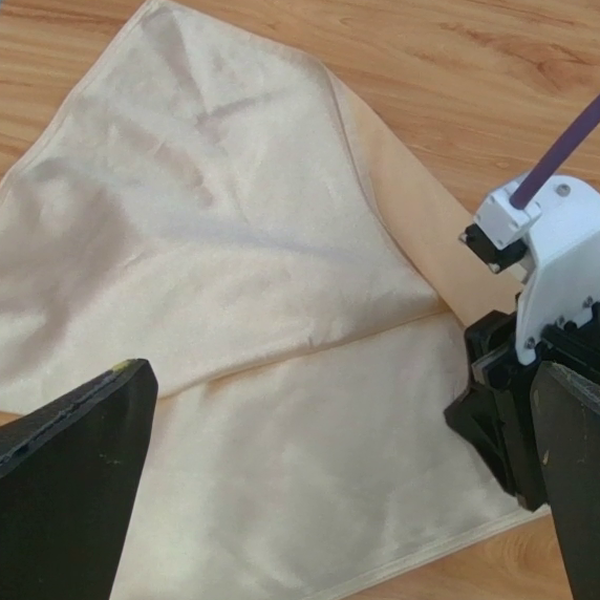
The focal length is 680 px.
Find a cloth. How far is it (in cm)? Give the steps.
Location: (213, 232)
Endpoints: (20, 161), (404, 571)
Apparent size = sqrt((404 - 20)^2 + (571 - 161)^2) = 562 px
Real size: about 35.6 cm
Distance = focal length * real size / apparent size = 680 * 35.6 / 562 = 43.1 cm
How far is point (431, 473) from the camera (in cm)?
41.1
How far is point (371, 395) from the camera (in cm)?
42.6
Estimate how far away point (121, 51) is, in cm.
49.9
